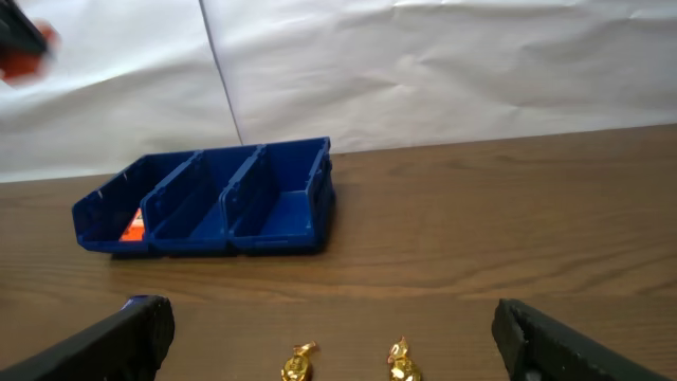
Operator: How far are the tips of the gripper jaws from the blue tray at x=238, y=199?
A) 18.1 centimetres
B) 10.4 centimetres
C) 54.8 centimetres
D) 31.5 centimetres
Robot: D
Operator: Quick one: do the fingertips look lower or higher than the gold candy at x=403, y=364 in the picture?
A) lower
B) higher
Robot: B
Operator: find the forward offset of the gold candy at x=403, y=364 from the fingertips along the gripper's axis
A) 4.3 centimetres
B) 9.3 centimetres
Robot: B
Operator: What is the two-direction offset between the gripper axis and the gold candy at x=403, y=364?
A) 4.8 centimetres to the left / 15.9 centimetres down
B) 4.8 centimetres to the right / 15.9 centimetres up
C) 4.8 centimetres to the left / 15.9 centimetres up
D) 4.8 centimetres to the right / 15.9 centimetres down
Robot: D
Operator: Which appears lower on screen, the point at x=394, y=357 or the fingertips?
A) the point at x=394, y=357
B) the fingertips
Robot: A
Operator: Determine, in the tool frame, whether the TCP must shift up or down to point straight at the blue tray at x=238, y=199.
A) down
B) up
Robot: A
